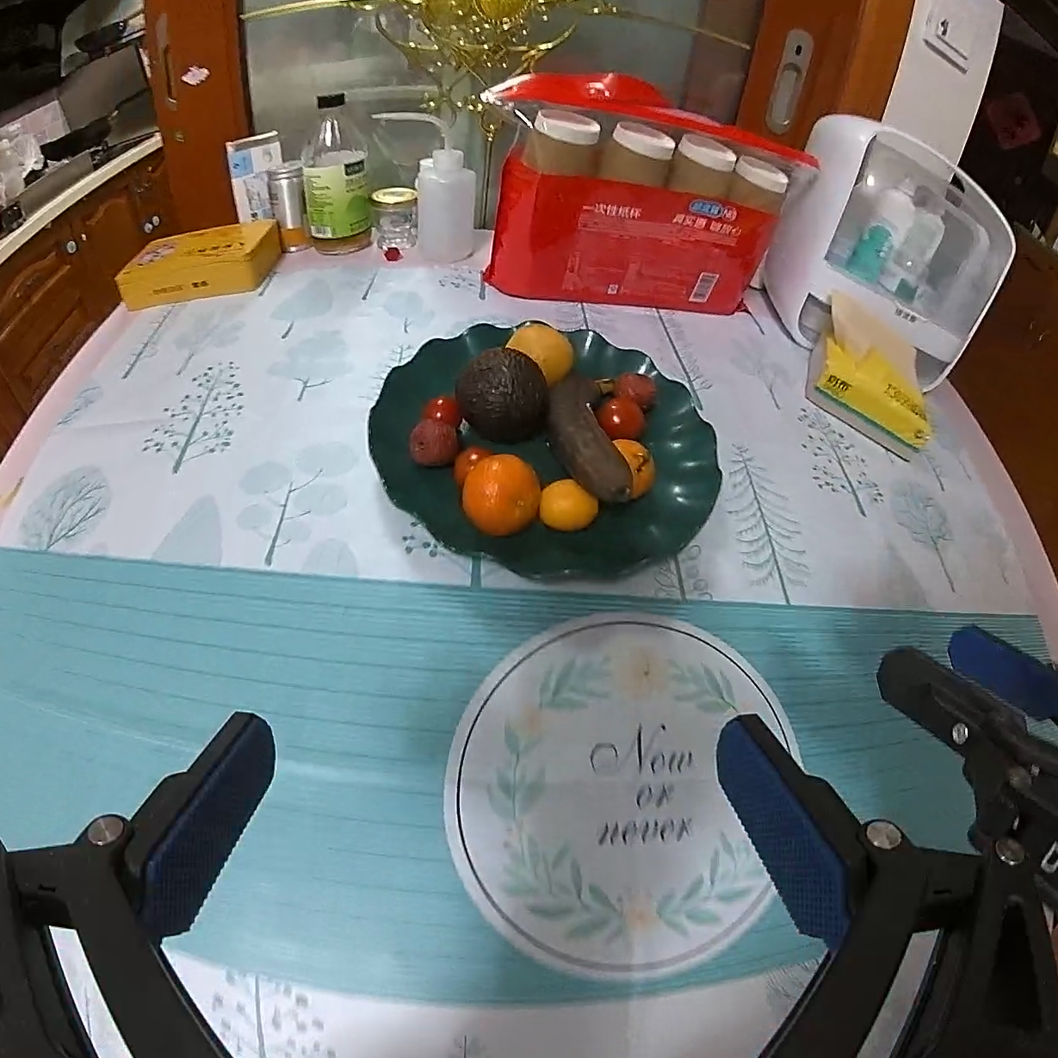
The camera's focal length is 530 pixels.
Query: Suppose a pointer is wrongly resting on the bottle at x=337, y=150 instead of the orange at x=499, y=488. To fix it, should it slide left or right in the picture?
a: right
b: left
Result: a
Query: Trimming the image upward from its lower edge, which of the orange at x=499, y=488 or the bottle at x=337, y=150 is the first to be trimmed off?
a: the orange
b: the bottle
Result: a
